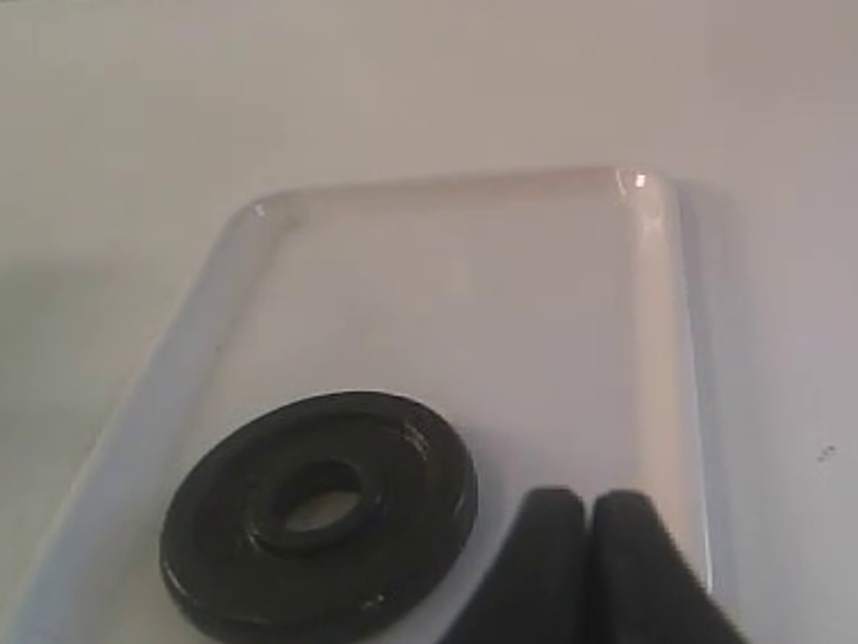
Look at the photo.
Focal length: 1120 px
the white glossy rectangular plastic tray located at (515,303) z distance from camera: 41 cm
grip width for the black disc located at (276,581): 9 cm
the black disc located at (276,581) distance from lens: 31 cm
